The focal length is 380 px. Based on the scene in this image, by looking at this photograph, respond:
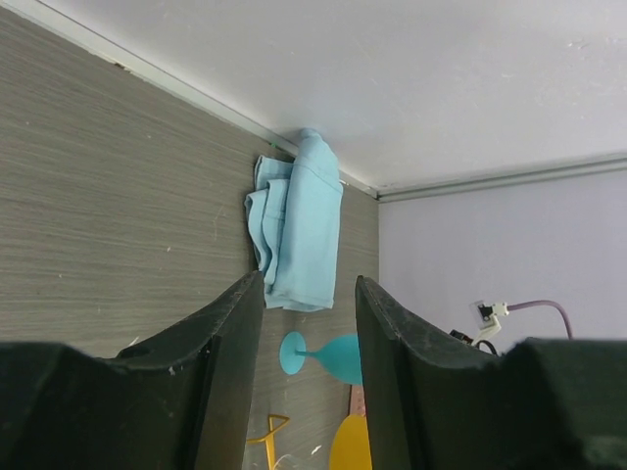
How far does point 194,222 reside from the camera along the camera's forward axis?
0.537m

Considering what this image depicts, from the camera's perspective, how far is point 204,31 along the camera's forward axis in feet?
1.493

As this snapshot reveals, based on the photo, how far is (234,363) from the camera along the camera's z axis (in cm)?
9.4

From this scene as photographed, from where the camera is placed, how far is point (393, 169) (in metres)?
0.917

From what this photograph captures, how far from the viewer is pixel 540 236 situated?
2.855ft

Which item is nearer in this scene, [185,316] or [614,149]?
[185,316]

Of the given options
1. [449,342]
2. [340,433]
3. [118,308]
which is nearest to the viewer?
[449,342]

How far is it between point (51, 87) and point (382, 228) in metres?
0.831

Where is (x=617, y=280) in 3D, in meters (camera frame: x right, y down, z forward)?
(0.625, 0.090, 0.778)

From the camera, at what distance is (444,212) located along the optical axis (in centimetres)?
100.2

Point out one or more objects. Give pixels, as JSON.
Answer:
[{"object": "teal glass", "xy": [338, 357]}]

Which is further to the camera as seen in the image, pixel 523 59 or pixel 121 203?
pixel 523 59

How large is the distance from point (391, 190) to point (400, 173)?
127 millimetres

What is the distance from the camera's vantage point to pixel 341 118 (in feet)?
2.193

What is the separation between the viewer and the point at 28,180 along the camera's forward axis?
375 mm

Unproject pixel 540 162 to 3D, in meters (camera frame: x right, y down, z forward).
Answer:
(0.508, -0.168, 0.852)

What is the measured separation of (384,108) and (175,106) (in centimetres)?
32.7

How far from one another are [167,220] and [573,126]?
70.6 centimetres
